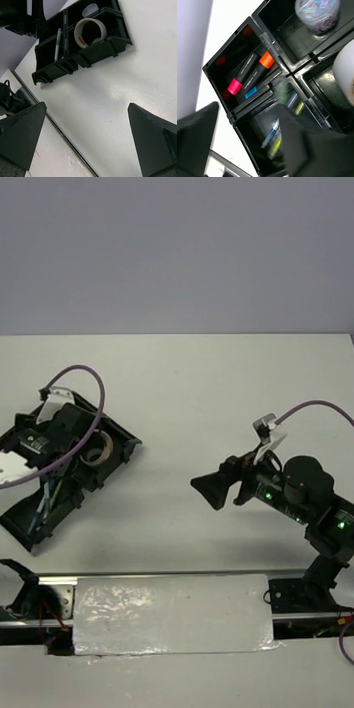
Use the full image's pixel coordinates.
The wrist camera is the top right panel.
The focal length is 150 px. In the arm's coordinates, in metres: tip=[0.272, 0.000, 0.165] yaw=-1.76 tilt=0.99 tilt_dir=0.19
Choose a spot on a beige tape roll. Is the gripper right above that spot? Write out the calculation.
Beige tape roll: at (353, 73)
Spot straight below the gripper: (288, 99)
Error right in the image ≈ 0.096 m
Error up in the image ≈ 0.035 m
Image right, in the arm's axes = (cos(yaw), sin(yaw)) = (cos(-1.76), sin(-1.76)) = (-0.188, -0.982)
Image up, in the arm's axes = (-sin(yaw), cos(yaw)) = (0.982, -0.188)
Move = error right × image right + error up × image up = 0.096 × (-0.188, -0.982) + 0.035 × (0.982, -0.188) = (0.016, -0.101) m
Goal = tip + move = (0.272, 0.000) + (0.016, -0.101) = (0.288, -0.101) m
Distance to move = √(0.016² + (-0.101)²) = 0.102 m
Lined up (within 0.02 m)? 0.102 ≥ 0.02, so no
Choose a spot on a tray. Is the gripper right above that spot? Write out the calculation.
Tray: at (214, 86)
Spot straight below the gripper: (288, 99)
Error right in the image ≈ -0.157 m
Error up in the image ≈ 0.024 m
Image right, in the arm's axes = (cos(yaw), sin(yaw)) = (cos(-1.76), sin(-1.76)) = (-0.188, -0.982)
Image up, in the arm's axes = (-sin(yaw), cos(yaw)) = (0.982, -0.188)
Move = error right × image right + error up × image up = -0.157 × (-0.188, -0.982) + 0.024 × (0.982, -0.188) = (0.053, 0.150) m
Goal = tip + move = (0.272, 0.000) + (0.053, 0.150) = (0.325, 0.150) m
Distance to move = √(0.053² + 0.150²) = 0.159 m
Lined up (within 0.02 m)? 0.159 ≥ 0.02, so no
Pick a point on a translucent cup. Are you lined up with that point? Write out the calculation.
Translucent cup: at (317, 13)
Spot straight below the gripper: (288, 99)
Error right in the image ≈ 0.059 m
Error up in the image ≈ 0.130 m
Image right, in the arm's axes = (cos(yaw), sin(yaw)) = (cos(-1.76), sin(-1.76)) = (-0.188, -0.982)
Image up, in the arm's axes = (-sin(yaw), cos(yaw)) = (0.982, -0.188)
Move = error right × image right + error up × image up = 0.059 × (-0.188, -0.982) + 0.130 × (0.982, -0.188) = (0.117, -0.082) m
Goal = tip + move = (0.272, 0.000) + (0.117, -0.082) = (0.389, -0.082) m
Distance to move = √(0.117² + (-0.082)²) = 0.143 m
Lined up (within 0.02 m)? 0.143 ≥ 0.02, so no
